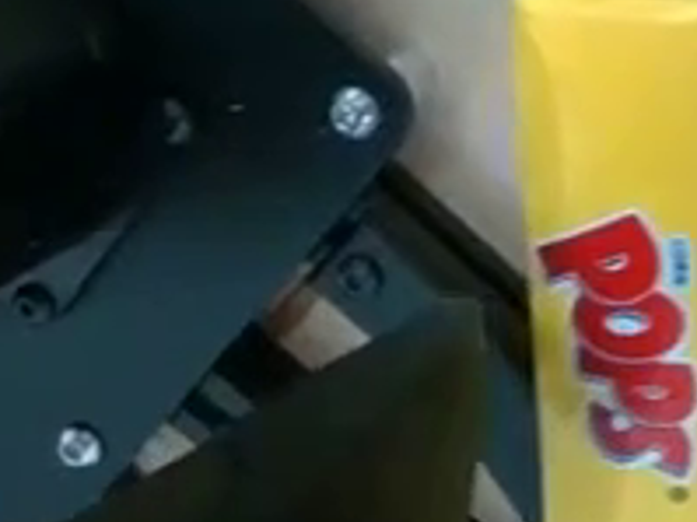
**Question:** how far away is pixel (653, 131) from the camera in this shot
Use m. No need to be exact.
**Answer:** ~0.09 metres

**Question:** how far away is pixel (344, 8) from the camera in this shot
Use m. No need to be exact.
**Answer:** ~0.23 metres

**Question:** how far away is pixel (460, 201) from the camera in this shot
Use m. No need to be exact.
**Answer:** ~0.24 metres

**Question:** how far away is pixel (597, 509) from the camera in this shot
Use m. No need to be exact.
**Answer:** ~0.11 metres

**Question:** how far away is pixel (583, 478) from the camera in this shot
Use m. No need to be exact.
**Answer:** ~0.11 metres

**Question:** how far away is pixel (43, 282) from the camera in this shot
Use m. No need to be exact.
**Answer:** ~0.27 metres

